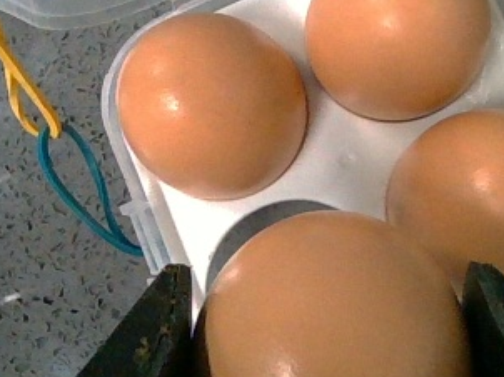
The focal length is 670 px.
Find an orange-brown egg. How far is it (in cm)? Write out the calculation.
Pixel: (332, 364)
Edge pixels: (194, 371), (469, 371)
Apparent size = 469 - 194 = 275 px
Real size: about 3.6 cm
Distance from the camera = focal length * real size / apparent size = 670 * 3.6 / 275 = 8.8 cm
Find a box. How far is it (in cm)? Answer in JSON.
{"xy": [357, 157], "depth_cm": 15.1}
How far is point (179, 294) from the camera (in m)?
0.090
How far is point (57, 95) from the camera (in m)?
0.198
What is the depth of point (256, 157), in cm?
13.9
